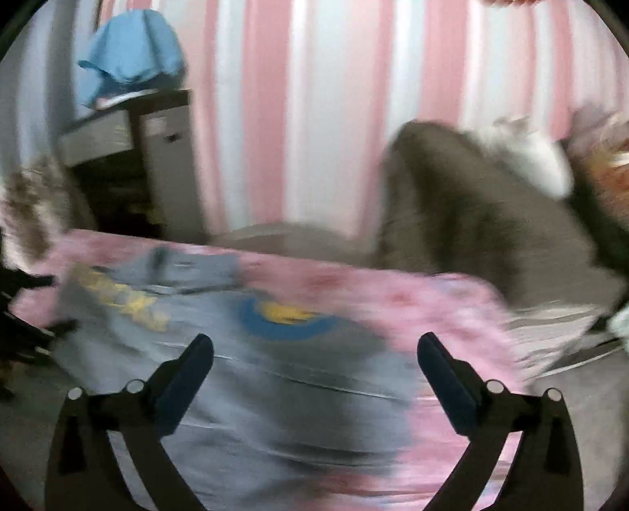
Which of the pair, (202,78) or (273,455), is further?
(202,78)

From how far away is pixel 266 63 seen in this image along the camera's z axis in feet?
1.836

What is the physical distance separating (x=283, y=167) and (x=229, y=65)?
39.1 centimetres

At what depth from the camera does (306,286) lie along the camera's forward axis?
348 mm

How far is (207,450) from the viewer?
0.153 metres

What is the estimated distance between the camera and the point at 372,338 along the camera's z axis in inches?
10.73

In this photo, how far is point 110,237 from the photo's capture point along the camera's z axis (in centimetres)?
43.0

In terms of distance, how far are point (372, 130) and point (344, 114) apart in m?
0.097

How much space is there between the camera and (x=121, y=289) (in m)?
0.279

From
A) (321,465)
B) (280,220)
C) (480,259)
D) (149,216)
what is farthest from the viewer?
(280,220)

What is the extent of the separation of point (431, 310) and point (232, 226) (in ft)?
2.658

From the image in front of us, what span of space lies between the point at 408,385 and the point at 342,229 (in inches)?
27.69

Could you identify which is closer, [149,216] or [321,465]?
[321,465]

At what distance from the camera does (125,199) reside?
561 millimetres

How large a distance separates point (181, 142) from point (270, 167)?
305 millimetres

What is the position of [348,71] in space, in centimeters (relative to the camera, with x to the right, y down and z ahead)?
(9.6, -51.5, 55.8)

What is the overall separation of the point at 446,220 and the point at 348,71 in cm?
51.1

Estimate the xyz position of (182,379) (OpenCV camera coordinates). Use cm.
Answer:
(-4.7, 4.4, 7.3)

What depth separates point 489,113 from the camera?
1.781 ft

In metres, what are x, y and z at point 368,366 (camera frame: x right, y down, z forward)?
(0.057, 0.116, 0.239)

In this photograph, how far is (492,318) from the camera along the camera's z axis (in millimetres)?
292

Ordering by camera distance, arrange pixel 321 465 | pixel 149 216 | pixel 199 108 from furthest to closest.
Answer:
pixel 199 108 > pixel 149 216 > pixel 321 465

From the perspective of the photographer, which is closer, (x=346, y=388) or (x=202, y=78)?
(x=346, y=388)
